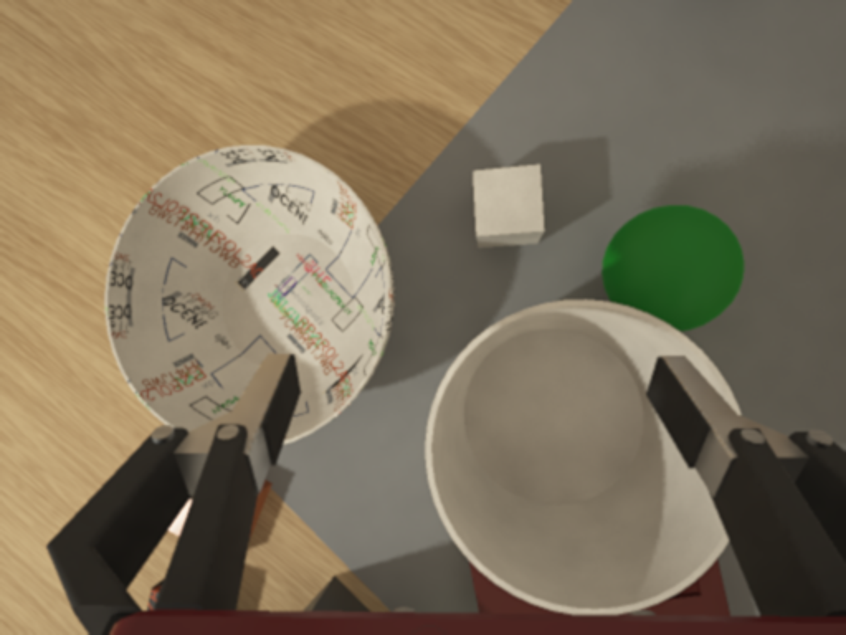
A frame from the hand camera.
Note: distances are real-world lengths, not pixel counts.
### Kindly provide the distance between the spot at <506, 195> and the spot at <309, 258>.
about 11.3 centimetres

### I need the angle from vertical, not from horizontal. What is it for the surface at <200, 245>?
about 43 degrees

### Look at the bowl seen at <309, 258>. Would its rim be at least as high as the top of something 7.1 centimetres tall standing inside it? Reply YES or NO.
NO

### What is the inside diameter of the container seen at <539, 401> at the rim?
about 10.3 centimetres

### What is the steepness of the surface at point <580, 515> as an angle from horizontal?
about 80 degrees

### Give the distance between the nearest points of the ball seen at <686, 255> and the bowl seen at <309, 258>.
about 9.5 centimetres

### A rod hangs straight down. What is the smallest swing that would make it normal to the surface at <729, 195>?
about 0 degrees

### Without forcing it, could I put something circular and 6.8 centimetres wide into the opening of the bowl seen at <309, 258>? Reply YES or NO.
YES

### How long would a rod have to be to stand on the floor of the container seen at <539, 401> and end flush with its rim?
about 8.1 centimetres

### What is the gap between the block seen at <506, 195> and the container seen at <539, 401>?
about 3.8 centimetres

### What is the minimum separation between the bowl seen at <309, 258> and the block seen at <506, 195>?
about 4.2 centimetres

